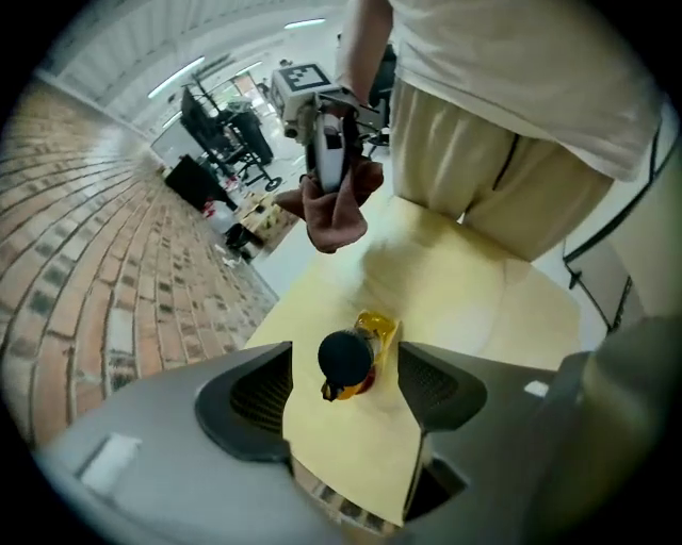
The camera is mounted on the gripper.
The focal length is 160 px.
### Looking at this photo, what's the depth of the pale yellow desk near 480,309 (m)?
0.233 m.

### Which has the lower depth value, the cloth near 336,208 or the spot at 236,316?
The cloth near 336,208 is nearer.

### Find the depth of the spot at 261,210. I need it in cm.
It's 133.9 cm away.

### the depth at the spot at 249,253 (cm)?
The spot at 249,253 sits about 147.3 cm away.

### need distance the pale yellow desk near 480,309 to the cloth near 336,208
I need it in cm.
Estimated: 29.8 cm.

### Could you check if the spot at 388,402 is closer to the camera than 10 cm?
No

